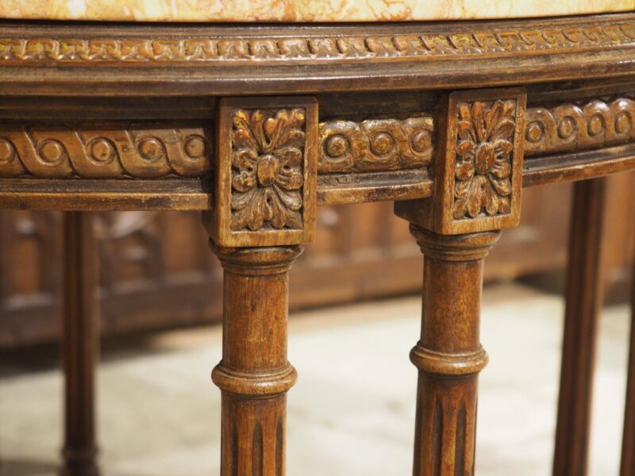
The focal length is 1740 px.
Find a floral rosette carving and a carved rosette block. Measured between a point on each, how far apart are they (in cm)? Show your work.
Floral rosette carving: pixel (267, 169), depth ≈ 100.0 cm
Carved rosette block: pixel (266, 172), depth ≈ 100.0 cm
Difference in the image plane ≈ 0.2 cm
Depth difference = 100.0 - 100.0 = 0.0 cm
Straight-line distance = √(difference in the image plane² + depth difference²) = √(0.2² + 0.0²) = 0.2 cm
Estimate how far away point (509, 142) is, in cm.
105.4
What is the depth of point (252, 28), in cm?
98.8
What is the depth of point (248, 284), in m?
1.035
